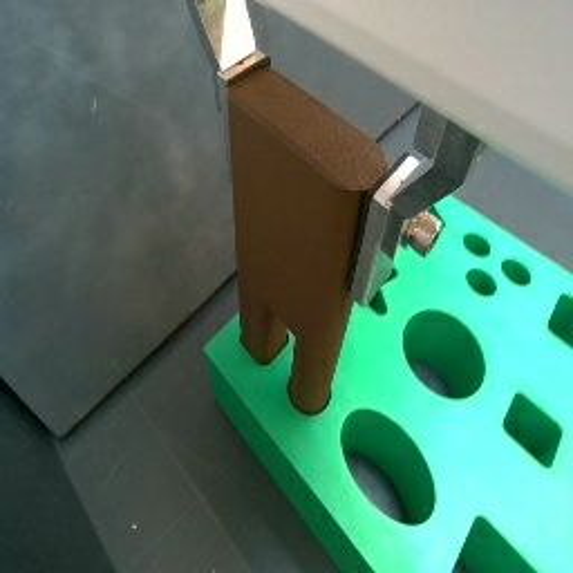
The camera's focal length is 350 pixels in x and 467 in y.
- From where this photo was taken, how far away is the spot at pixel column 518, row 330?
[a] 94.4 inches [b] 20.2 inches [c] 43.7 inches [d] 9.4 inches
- d
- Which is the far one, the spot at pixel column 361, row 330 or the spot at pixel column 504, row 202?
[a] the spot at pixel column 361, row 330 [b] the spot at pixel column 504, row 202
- b
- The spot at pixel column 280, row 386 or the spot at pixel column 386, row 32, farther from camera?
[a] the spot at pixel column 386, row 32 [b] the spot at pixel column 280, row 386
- b
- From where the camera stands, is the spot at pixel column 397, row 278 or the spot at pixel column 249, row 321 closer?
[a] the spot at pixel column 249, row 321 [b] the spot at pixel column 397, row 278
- a
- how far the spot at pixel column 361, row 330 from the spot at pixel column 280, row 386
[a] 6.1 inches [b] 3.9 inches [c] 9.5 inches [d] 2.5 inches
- d
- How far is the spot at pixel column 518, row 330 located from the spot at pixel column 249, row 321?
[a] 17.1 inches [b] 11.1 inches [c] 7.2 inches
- c
